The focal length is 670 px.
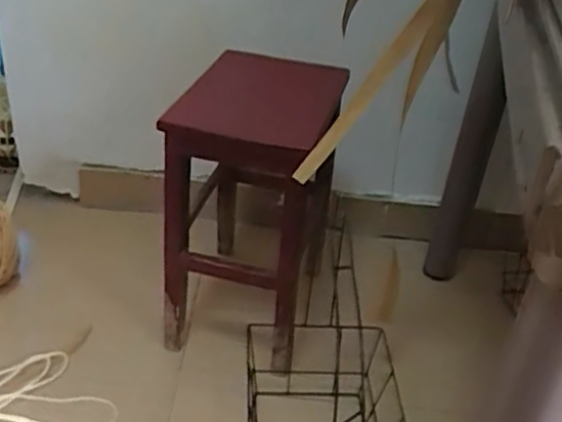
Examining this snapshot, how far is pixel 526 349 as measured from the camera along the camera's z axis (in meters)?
0.493

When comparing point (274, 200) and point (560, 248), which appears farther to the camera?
point (274, 200)

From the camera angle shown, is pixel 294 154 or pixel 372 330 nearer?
pixel 294 154

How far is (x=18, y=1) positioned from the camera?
1350 millimetres

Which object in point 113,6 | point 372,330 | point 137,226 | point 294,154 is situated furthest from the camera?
point 137,226

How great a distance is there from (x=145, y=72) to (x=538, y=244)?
1016 millimetres

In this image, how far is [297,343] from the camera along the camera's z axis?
113.2 cm

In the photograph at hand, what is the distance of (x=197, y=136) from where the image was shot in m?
0.981

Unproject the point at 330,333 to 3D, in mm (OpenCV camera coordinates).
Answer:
(82, 203, 1110)

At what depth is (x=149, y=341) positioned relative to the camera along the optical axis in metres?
1.262

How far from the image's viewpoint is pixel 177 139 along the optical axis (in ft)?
3.313

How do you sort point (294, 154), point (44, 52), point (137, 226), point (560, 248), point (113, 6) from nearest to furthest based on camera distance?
point (560, 248), point (294, 154), point (113, 6), point (44, 52), point (137, 226)

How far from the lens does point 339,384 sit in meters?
1.137

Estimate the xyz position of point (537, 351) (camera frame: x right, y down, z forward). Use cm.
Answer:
(18.5, 10.1, 48.1)

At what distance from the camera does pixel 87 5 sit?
1.269 metres

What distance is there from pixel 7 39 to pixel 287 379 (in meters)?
0.926

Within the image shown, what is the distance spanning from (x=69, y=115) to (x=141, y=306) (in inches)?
18.07

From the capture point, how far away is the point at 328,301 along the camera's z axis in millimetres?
1435

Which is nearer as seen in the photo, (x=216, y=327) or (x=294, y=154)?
(x=294, y=154)

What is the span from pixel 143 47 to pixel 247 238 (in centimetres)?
55.5

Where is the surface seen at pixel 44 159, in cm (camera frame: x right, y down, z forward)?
(-55.6, -12.2, 156.3)

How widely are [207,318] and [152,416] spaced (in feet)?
0.808

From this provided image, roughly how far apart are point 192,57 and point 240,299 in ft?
1.539
